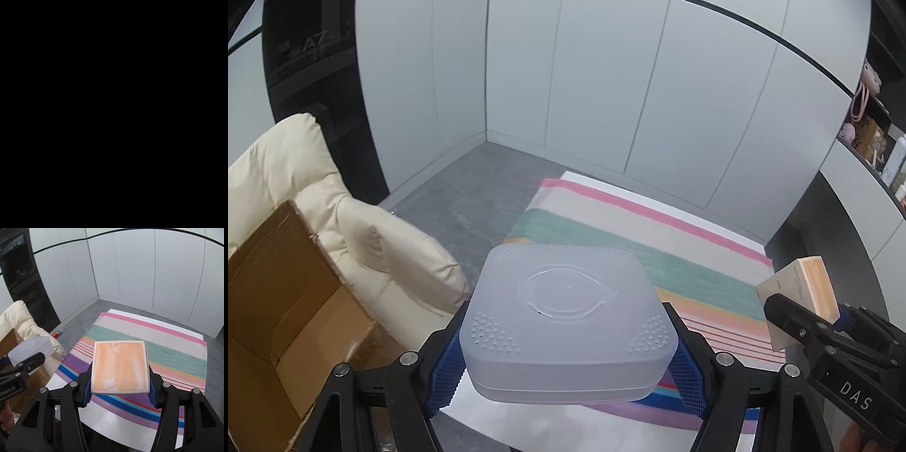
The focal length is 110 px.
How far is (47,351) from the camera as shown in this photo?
15.5cm

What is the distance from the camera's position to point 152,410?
25.2 cm

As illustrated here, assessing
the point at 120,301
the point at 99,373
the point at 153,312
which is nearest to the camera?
the point at 99,373

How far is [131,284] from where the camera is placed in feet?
3.702

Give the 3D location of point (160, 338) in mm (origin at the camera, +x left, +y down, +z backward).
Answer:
(-207, -8, -424)

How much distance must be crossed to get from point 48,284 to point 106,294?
86.7cm

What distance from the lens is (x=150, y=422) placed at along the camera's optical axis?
227 mm

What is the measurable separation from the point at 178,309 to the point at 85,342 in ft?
3.445

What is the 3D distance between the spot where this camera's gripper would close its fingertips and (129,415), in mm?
236

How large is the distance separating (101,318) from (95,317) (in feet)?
2.675

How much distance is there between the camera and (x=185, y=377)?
0.962ft

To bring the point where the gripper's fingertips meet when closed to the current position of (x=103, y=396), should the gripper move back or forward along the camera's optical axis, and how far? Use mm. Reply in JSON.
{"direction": "forward", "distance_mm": 178}

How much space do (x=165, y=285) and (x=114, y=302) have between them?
0.800 m

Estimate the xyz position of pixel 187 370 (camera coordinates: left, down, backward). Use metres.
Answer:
(-0.275, 0.115, -0.308)

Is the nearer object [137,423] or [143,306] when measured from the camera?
[137,423]

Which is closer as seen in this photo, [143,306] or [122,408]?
[122,408]

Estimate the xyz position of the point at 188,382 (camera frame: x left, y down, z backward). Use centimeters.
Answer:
(-26.6, 15.3, -27.8)

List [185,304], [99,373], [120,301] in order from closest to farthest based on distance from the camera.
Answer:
1. [99,373]
2. [185,304]
3. [120,301]

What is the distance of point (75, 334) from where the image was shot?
47.40 inches

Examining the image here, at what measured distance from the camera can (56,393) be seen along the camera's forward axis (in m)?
0.070

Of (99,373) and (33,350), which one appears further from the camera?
(33,350)

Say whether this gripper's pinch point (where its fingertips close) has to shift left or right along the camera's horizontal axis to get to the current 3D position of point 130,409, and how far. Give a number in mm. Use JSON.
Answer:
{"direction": "right", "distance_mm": 44}

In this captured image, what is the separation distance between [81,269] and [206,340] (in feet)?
5.859

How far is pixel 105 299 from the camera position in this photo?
159.3 cm

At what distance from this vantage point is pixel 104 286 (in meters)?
1.415

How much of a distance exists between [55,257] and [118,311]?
1015mm

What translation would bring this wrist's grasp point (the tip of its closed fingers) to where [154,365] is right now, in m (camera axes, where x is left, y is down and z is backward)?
(-0.141, 0.062, -0.220)
